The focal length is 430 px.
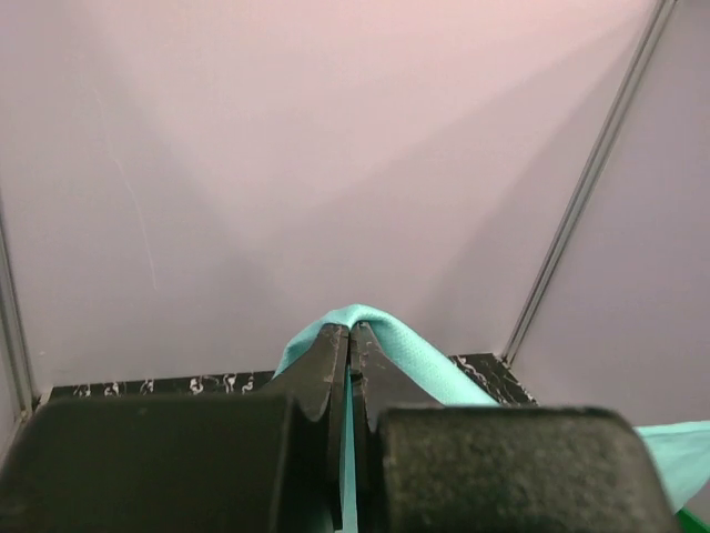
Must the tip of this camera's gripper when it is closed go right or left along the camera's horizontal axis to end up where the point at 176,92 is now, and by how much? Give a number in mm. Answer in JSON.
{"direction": "left", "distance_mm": 278}

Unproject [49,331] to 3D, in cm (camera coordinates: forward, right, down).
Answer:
(79.7, -57.2, 11.3)

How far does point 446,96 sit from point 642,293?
0.60 metres

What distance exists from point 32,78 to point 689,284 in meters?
1.18

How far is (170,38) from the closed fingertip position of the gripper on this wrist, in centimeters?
65.9

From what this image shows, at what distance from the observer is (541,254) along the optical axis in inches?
44.85

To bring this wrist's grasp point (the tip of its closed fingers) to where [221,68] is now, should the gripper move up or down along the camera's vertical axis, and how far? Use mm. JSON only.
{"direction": "up", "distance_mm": 335}

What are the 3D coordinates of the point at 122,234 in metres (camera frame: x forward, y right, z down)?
(0.750, -0.409, -0.062)

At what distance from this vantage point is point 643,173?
92.5cm

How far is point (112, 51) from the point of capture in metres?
0.61

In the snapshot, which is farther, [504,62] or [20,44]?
[504,62]

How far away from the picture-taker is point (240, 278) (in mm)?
872

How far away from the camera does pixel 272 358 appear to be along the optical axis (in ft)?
3.33

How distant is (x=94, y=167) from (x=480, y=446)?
79.6 cm

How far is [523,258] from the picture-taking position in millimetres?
1123

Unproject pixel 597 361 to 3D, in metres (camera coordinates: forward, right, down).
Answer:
(1.031, 0.579, 0.218)

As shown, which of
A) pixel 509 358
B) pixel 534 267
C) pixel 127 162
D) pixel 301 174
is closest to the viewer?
pixel 127 162

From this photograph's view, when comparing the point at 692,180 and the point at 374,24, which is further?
the point at 692,180

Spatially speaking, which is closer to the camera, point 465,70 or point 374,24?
point 374,24

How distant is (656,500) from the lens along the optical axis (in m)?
0.03

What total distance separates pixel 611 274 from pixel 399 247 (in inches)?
19.80

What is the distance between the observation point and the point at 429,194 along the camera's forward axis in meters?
0.92

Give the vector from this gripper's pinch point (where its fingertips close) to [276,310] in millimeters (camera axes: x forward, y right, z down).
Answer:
(797, -173, 67)

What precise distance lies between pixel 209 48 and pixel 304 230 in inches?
13.99

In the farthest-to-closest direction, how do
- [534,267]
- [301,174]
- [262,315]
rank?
[534,267], [262,315], [301,174]

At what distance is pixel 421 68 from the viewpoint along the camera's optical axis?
0.78 metres

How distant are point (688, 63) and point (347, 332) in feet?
3.47
